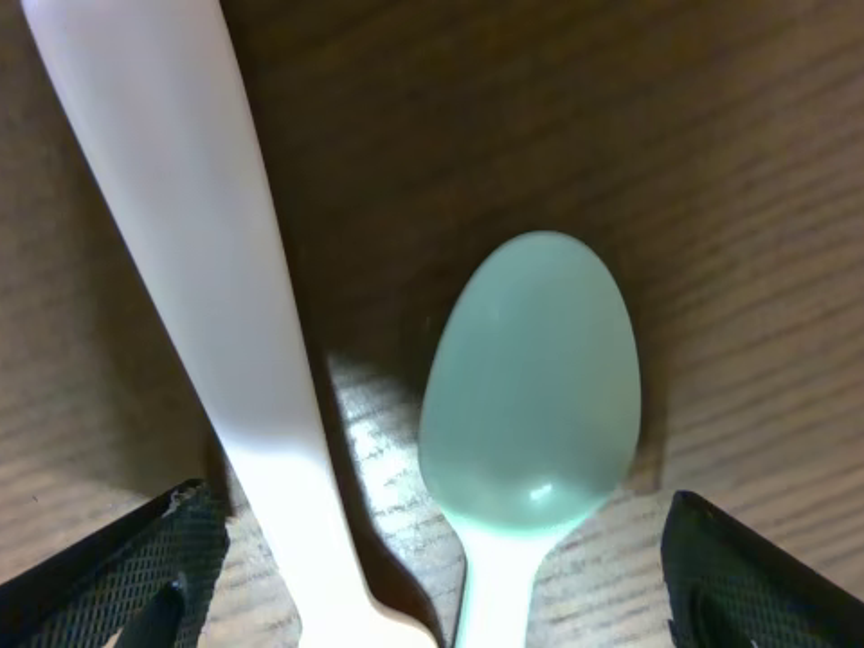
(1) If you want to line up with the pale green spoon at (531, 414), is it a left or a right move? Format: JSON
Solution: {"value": "right"}
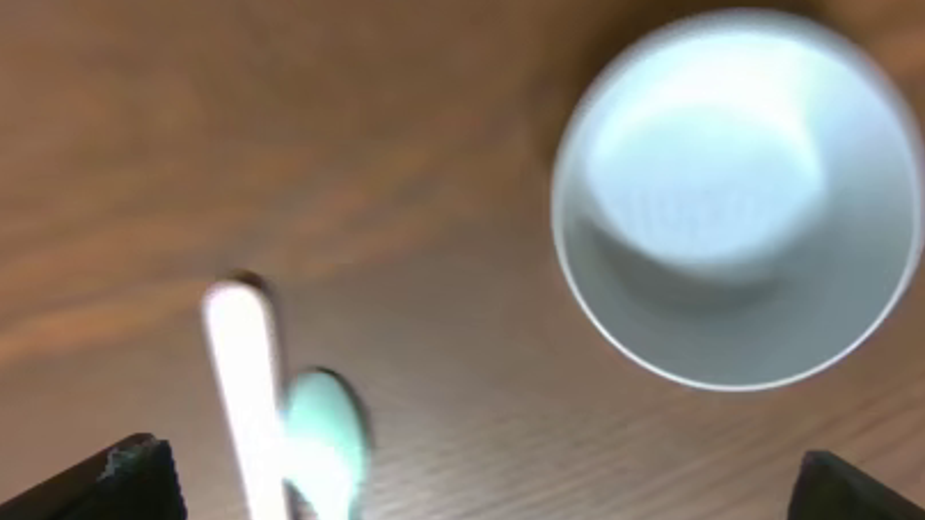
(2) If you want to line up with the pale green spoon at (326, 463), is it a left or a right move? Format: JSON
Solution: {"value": "left"}
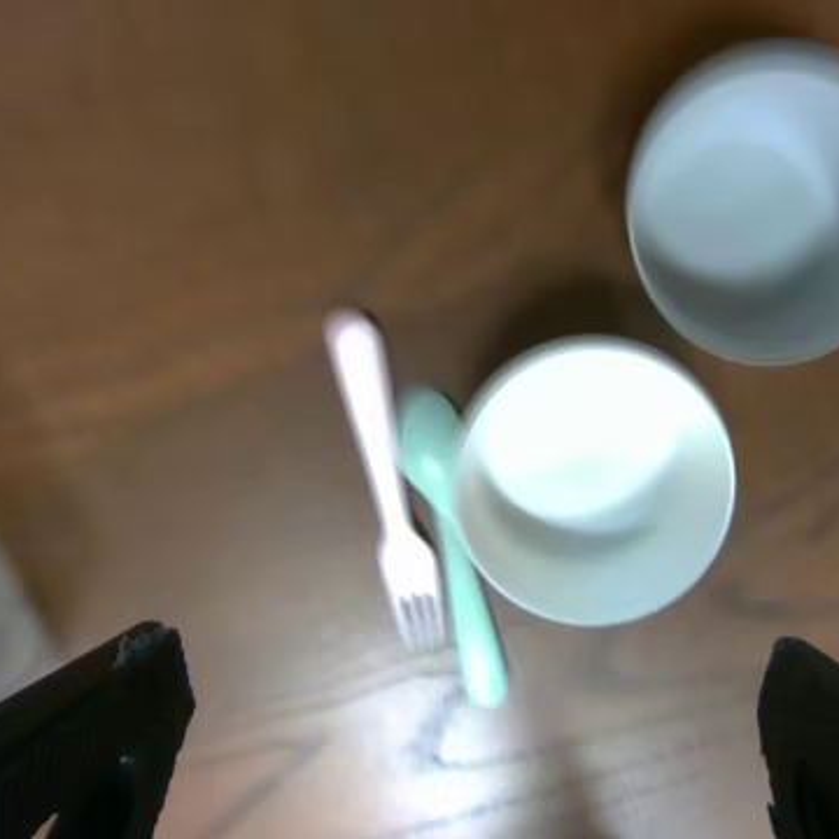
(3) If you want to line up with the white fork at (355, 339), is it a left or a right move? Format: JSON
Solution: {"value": "left"}
